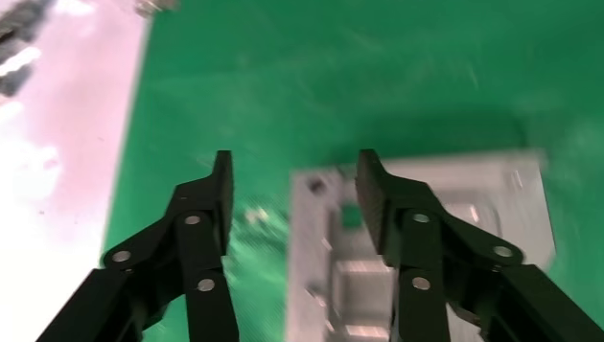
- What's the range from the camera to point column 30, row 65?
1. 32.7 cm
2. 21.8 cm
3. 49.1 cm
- 3
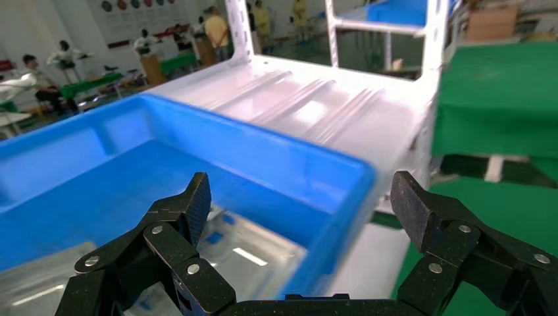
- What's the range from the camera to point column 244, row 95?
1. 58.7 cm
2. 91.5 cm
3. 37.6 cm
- 1
